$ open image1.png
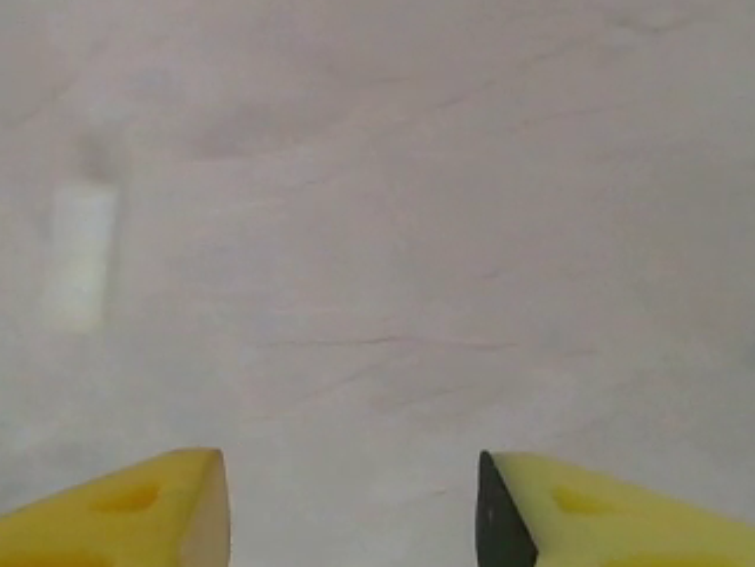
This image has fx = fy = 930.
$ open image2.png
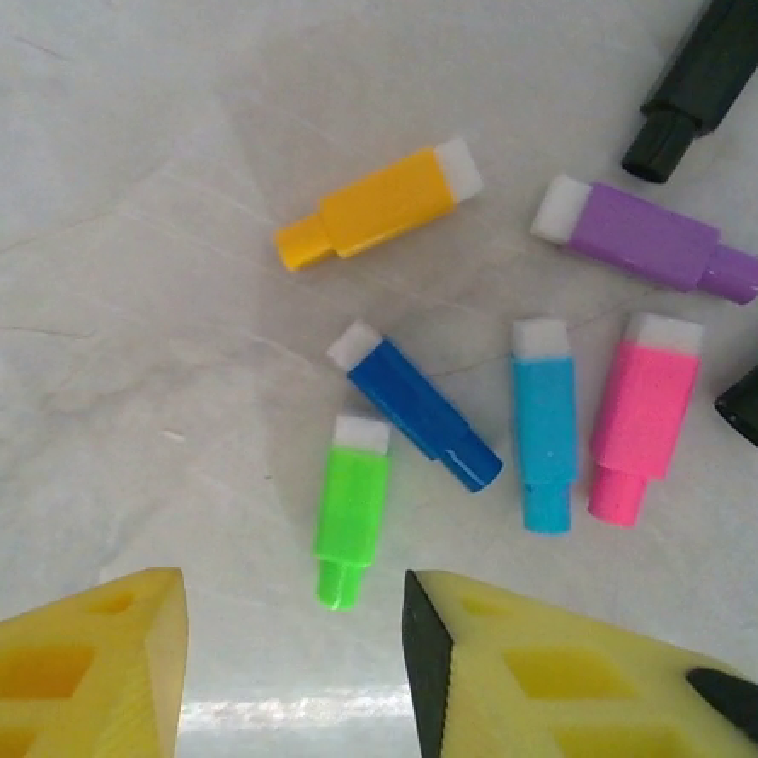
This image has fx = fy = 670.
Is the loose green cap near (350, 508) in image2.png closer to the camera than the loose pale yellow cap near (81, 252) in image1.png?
yes
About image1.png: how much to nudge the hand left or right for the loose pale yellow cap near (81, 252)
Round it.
7cm left
